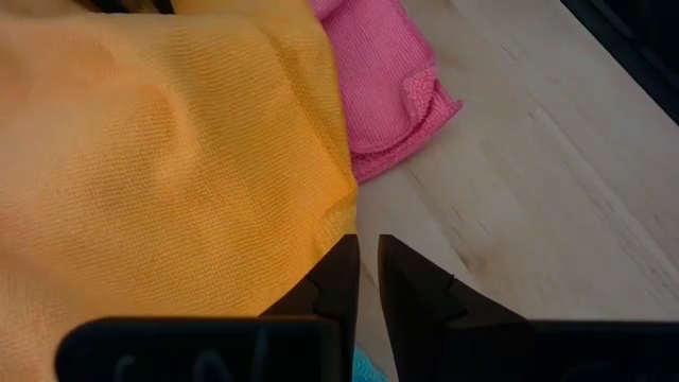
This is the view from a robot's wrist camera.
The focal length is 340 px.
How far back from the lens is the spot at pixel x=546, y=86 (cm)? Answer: about 20.4 centimeters
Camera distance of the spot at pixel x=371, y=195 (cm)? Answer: about 19.4 centimeters
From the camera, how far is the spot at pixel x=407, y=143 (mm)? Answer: about 192 millimeters
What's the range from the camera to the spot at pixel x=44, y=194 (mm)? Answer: about 118 millimeters
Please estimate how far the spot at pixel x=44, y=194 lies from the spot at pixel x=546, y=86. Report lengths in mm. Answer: about 251 millimeters
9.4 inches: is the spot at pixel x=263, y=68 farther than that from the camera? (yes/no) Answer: no
